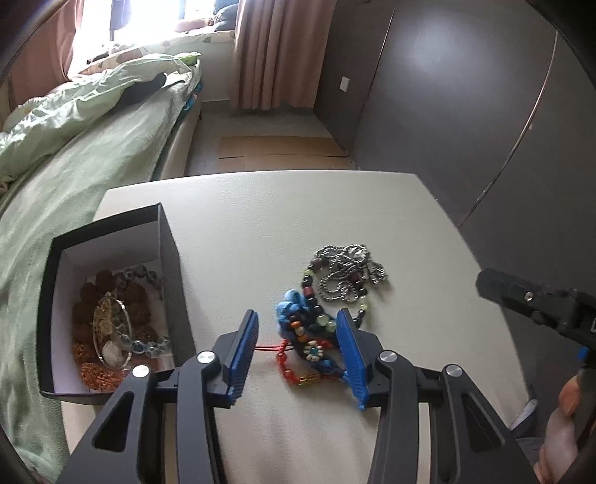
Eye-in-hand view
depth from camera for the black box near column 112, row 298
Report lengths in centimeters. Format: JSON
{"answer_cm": 11.7}
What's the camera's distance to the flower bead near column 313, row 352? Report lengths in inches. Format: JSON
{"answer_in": 5.2}
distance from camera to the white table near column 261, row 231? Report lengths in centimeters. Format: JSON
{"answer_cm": 20.1}
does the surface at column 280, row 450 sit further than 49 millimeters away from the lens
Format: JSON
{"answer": true}
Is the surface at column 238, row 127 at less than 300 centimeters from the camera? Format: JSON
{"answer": true}
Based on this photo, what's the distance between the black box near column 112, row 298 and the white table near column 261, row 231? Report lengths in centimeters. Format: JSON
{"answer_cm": 13.7}
